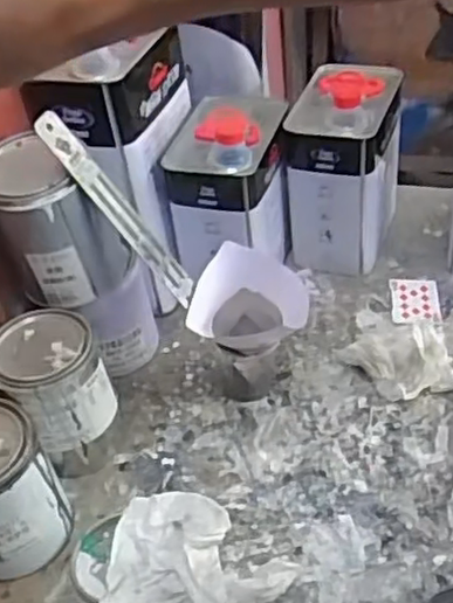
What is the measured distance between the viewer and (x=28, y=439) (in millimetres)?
626

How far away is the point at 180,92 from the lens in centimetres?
89.8

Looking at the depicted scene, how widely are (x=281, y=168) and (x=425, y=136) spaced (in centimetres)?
58.6

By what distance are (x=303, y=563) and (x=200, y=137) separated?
1.552ft

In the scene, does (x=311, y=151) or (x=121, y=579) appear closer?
(x=121, y=579)

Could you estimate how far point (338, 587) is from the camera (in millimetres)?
618

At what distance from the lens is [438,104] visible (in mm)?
1320

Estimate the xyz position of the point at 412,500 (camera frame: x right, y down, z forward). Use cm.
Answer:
(17.2, 18.4, 67.5)

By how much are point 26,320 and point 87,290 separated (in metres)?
0.065

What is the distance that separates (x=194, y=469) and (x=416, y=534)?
0.227m

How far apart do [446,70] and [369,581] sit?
0.905 meters

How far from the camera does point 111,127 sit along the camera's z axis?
78.0 centimetres

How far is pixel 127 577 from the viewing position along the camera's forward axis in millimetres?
641

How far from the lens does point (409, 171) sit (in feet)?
4.540

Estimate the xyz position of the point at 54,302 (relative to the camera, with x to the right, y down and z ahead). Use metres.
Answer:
(-0.170, 0.002, 0.760)

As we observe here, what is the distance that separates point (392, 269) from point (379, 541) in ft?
1.324

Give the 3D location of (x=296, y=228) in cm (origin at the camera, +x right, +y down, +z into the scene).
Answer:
(8.6, -8.7, 92.8)

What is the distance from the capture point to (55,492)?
0.653 m

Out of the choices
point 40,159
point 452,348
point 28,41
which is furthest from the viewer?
point 452,348

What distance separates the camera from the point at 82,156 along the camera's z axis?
2.252 ft

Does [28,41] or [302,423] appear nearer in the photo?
[28,41]

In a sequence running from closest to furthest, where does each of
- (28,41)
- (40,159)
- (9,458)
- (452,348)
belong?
(28,41), (9,458), (40,159), (452,348)

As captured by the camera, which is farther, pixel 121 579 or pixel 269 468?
pixel 269 468
